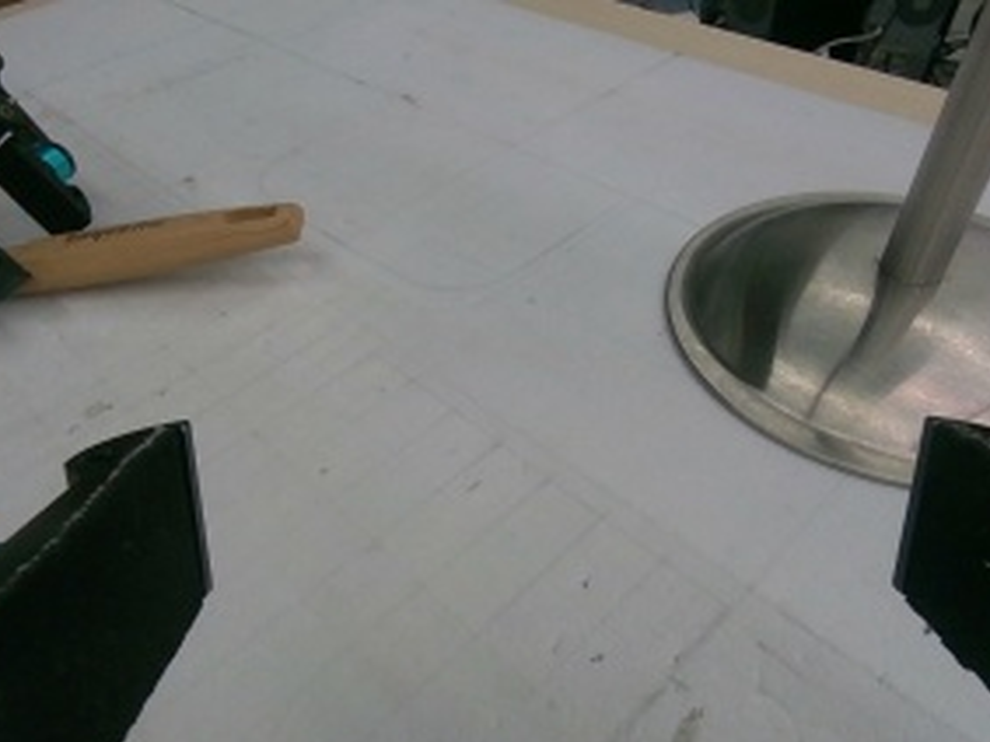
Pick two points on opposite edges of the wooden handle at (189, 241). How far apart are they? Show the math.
True size: about 10.2 cm
Endpoints: (29, 269), (301, 222)
Apparent size = sqrt((301 - 29)^2 + (269 - 222)^2) = 276 px
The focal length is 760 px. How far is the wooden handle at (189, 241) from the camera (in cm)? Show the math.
Distance from the camera = focal length * true size / apparent size = 760 * 10.2 / 276 = 28.1 cm
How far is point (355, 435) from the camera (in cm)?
23.2
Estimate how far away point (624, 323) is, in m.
0.26
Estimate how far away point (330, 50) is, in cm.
43.9
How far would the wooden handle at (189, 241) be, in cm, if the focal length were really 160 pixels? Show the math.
Distance from the camera = focal length * true size / apparent size = 160 * 10.2 / 276 = 5.9 cm
